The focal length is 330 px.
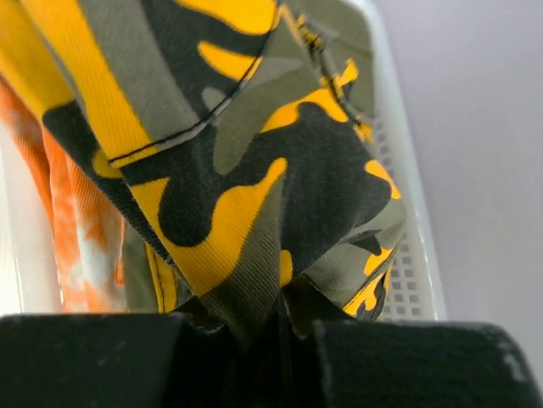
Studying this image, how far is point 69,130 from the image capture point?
0.089 m

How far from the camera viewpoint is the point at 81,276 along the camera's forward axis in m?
0.140

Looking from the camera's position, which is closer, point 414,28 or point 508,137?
point 508,137

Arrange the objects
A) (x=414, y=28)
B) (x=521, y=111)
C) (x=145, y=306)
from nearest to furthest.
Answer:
1. (x=145, y=306)
2. (x=521, y=111)
3. (x=414, y=28)

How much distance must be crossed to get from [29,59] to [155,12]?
3.5cm

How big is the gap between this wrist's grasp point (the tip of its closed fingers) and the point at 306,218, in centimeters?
4.9

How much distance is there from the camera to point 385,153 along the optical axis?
0.280 metres

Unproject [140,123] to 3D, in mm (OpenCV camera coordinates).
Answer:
(-33, -21, 82)

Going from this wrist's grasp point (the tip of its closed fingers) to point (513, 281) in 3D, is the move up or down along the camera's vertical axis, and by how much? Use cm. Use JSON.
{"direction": "down", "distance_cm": 3.4}

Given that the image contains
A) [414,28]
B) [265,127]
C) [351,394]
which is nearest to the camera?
[351,394]

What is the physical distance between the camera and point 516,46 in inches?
9.22

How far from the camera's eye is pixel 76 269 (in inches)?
5.53

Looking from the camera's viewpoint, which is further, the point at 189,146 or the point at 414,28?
the point at 414,28

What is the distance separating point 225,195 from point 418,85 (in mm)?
289

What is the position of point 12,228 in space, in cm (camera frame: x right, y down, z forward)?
(-12.3, 1.0, 15.5)

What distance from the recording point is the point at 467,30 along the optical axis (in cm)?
26.7

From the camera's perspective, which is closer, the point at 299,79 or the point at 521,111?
the point at 299,79

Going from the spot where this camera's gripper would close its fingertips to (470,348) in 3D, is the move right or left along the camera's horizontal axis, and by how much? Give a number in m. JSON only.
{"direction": "right", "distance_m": 0.023}

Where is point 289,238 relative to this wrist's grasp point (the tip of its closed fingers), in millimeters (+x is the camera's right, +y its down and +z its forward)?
(9, -11, -48)

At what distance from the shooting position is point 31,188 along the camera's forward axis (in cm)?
16.1

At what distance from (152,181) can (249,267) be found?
33 mm

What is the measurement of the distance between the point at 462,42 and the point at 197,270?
0.298 metres

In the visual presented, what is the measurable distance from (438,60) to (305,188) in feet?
0.851

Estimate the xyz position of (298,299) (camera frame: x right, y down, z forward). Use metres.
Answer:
(0.007, 0.024, 0.086)

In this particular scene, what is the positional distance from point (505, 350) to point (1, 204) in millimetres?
194

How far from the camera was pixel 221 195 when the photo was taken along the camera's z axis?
0.089 metres

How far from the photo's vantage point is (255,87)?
0.109 metres
